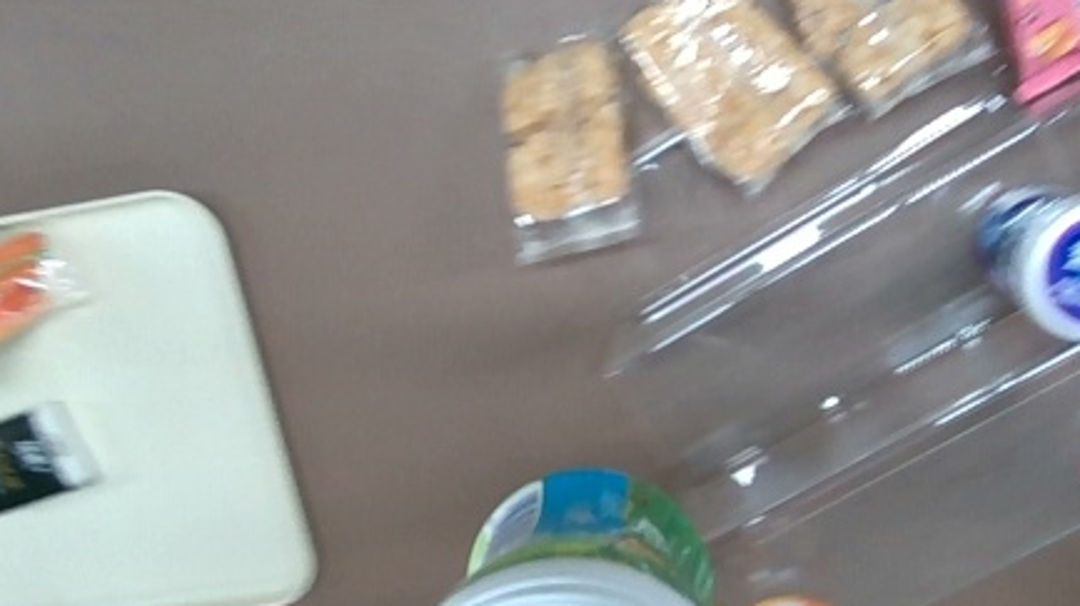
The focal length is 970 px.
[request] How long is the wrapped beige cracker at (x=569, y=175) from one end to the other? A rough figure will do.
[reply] about 105 millimeters
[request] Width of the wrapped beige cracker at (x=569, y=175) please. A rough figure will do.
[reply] about 62 millimeters
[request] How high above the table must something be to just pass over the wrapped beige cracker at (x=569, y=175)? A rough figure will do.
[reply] about 57 millimeters
